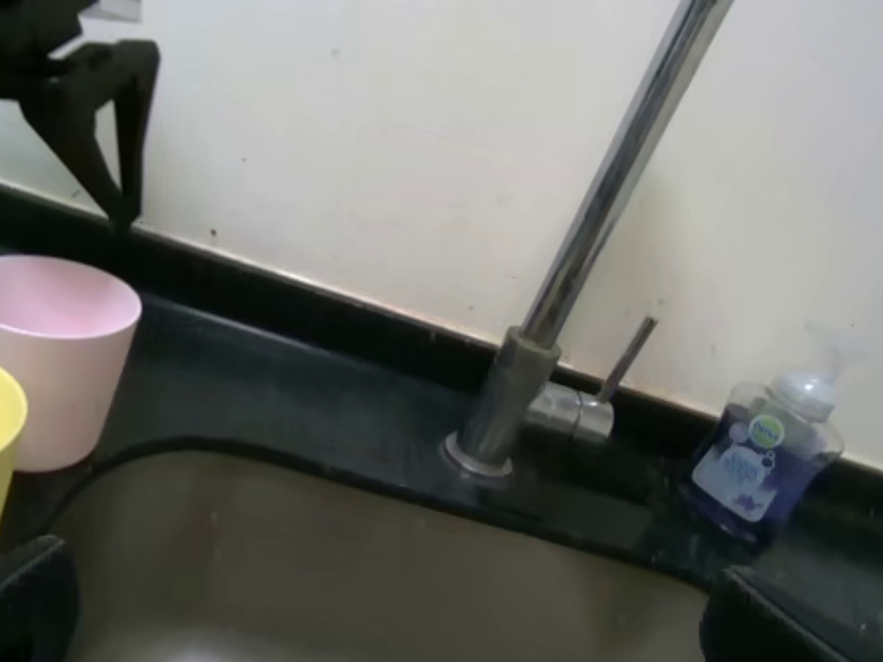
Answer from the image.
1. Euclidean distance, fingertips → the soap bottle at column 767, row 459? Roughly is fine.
That's about 43 cm.
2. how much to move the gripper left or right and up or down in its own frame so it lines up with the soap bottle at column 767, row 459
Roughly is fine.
Move 25 cm right and 19 cm down.
